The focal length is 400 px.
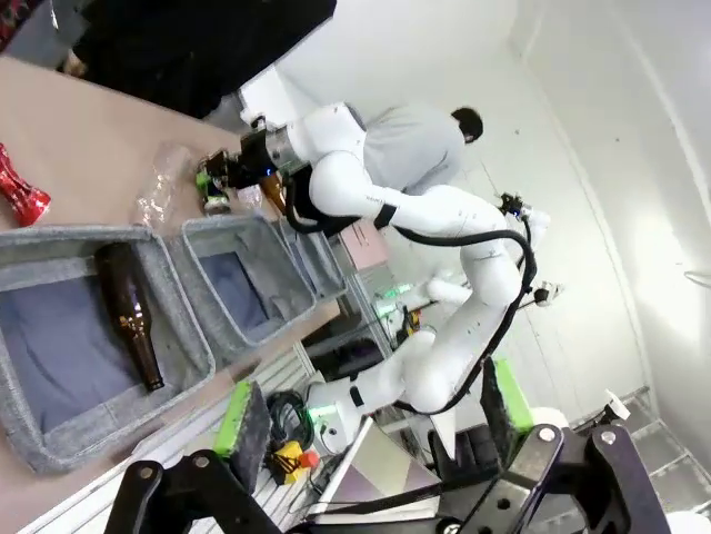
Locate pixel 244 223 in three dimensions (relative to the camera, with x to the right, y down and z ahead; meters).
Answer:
(-0.215, -0.097, 0.760)

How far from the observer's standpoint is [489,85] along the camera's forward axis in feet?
10.333

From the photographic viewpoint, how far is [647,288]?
102.90 inches

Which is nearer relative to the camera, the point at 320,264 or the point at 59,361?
the point at 59,361

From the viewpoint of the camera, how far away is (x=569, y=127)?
2850mm

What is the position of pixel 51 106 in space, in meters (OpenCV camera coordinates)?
(-0.470, -0.258, 0.457)

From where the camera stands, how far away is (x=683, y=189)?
1636 mm

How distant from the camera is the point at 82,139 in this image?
51.0cm

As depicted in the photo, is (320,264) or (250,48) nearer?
(250,48)

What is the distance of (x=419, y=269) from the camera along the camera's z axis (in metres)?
3.457

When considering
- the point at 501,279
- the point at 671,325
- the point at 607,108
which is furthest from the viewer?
the point at 671,325

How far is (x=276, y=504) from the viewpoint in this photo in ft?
2.503

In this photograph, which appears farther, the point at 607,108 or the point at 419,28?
the point at 419,28

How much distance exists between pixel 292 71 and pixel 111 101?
208.9 centimetres

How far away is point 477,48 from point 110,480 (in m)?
3.522

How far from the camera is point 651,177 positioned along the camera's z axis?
1.945m

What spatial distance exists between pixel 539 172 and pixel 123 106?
329.4 cm

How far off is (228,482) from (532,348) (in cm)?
374.4

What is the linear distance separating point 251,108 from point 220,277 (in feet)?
2.575

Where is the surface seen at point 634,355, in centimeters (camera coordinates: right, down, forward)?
(264.5, 78.0, 311.9)

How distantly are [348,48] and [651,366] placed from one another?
368.5 cm

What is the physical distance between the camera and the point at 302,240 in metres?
1.145

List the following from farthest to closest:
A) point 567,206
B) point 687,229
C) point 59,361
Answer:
1. point 567,206
2. point 687,229
3. point 59,361
